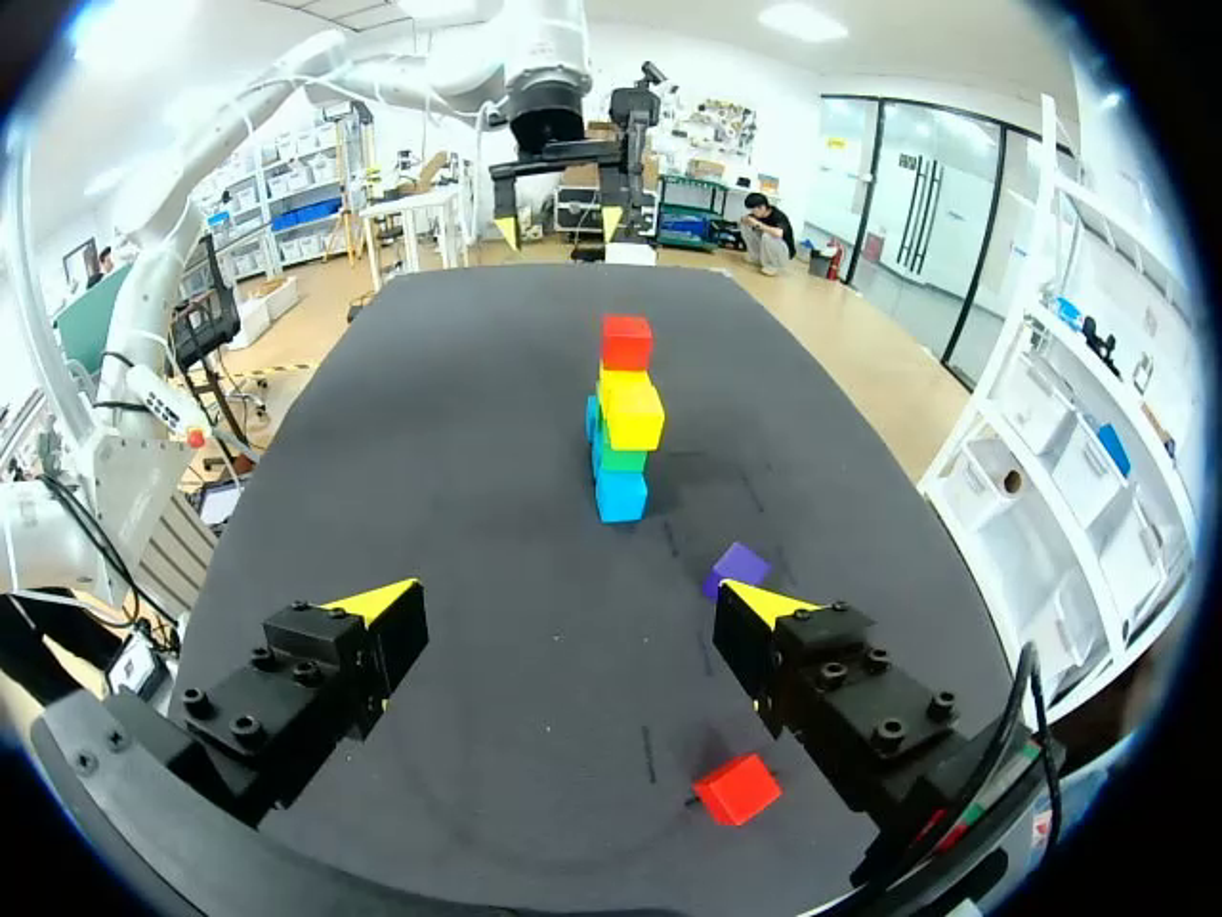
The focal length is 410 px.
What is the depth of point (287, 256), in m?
3.291
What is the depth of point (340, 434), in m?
0.347
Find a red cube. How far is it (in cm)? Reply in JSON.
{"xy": [625, 333], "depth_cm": 26.2}
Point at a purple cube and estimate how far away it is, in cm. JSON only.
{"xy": [739, 564], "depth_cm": 23.2}
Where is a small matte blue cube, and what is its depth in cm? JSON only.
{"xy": [621, 491], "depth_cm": 27.6}
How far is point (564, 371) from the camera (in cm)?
43.8
